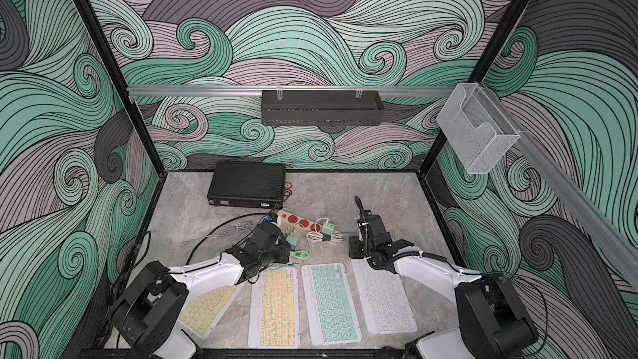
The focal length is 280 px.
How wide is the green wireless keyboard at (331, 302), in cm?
14.8
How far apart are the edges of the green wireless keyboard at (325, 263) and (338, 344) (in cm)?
24.3
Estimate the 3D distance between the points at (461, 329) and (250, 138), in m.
0.936
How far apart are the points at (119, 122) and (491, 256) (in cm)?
132.8
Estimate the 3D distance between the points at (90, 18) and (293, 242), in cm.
91.3
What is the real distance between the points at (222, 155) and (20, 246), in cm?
76.0
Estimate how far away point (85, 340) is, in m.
0.795
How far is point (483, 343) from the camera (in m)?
0.440
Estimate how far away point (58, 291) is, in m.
0.707
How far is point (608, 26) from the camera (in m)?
0.573
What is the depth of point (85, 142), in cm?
79.8
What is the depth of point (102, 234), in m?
0.879
